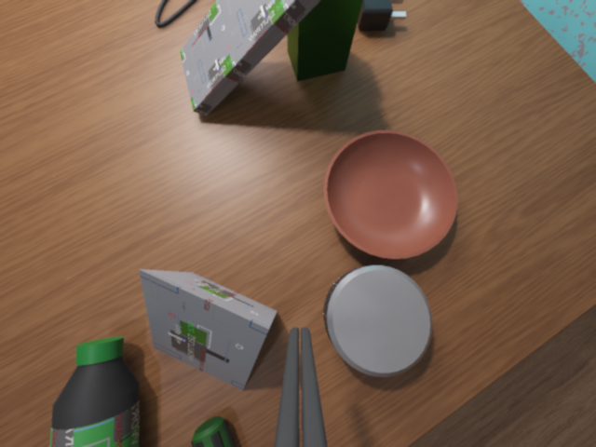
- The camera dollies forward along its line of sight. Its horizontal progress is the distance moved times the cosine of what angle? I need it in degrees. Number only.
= 78
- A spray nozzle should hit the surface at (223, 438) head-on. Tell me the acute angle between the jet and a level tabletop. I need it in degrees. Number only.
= 23
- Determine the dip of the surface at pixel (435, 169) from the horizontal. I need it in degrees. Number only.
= 52
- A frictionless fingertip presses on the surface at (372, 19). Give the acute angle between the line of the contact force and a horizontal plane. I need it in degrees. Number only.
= 1
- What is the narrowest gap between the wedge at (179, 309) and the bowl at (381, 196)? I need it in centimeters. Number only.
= 9
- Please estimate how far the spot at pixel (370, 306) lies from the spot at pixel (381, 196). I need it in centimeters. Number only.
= 11
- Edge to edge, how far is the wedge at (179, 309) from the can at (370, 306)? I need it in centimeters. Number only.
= 4
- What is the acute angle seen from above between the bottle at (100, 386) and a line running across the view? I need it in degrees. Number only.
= 84
